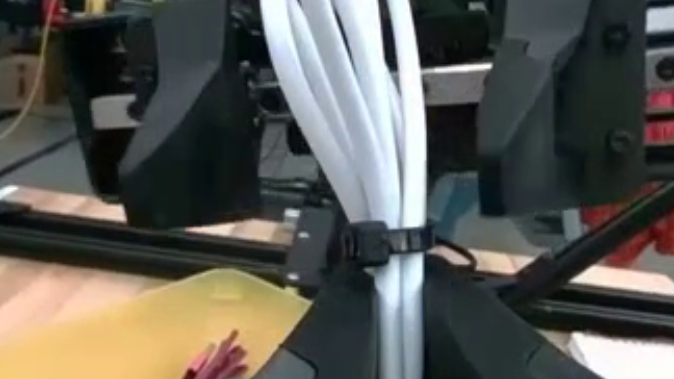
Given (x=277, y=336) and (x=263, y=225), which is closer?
(x=277, y=336)

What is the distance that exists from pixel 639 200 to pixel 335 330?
555mm

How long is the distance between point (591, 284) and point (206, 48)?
0.589 meters

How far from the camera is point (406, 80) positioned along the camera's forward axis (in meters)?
0.106

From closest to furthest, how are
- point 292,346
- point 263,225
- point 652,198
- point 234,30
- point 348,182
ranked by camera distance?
point 292,346
point 348,182
point 234,30
point 652,198
point 263,225

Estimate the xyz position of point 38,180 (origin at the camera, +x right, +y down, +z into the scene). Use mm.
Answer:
(-1459, -45, 3251)

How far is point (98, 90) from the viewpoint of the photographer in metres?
0.195

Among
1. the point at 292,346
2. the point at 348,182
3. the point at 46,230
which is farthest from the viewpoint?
the point at 46,230

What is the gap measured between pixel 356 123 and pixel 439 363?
0.118 feet

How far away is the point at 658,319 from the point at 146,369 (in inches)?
17.48

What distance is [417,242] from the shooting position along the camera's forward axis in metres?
0.097

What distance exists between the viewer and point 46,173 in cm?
338.4

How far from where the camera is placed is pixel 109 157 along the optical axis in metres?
0.199

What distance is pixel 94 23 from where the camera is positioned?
0.615 ft

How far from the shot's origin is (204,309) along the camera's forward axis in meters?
0.454

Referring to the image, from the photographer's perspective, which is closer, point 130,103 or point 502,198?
point 502,198

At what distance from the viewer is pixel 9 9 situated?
3.915 metres

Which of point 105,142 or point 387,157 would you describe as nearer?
point 387,157

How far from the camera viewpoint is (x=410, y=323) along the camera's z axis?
8.8cm

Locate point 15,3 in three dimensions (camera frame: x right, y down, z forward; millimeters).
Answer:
(-1906, -1102, 3910)

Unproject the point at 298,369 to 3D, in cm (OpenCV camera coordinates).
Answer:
(-0.4, 1.8, 6.9)

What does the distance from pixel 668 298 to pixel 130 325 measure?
508 millimetres

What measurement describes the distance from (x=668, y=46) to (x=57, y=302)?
0.479 m
